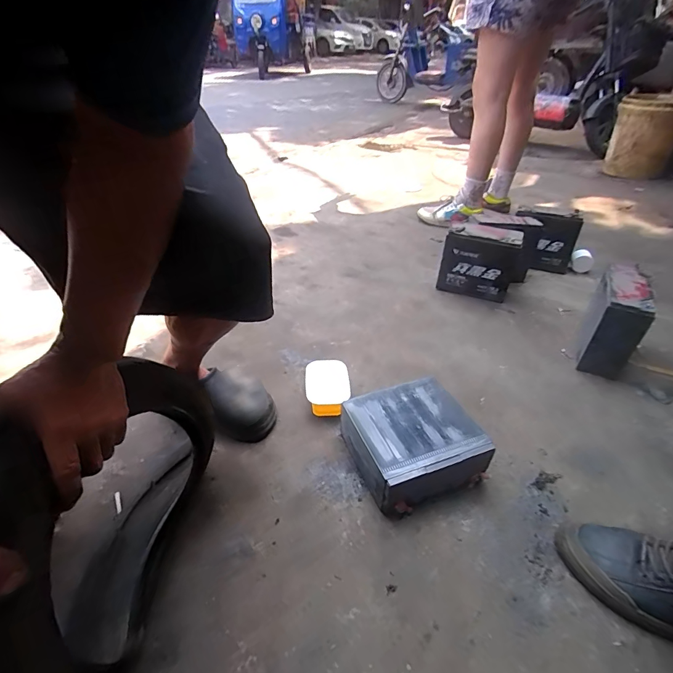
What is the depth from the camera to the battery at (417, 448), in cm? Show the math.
Edges: (355, 467), (468, 414)
Real span across the view: about 20.5 cm
Apparent span = sqrt((468 - 355)^2 + (467 - 414)^2) = 125 px
Focal length: about 390 px
Distance from the camera = focal length * real span / apparent span = 390 * 20.5 / 125 = 64.0 cm
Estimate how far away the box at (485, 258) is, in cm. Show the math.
Edges: (442, 251), (517, 266)
Real span across the view: about 20.6 cm
Apparent span = sqrt((517 - 442)^2 + (266 - 251)^2) = 76 px
Distance from the camera = focal length * real span / apparent span = 390 * 20.6 / 76 = 105.7 cm
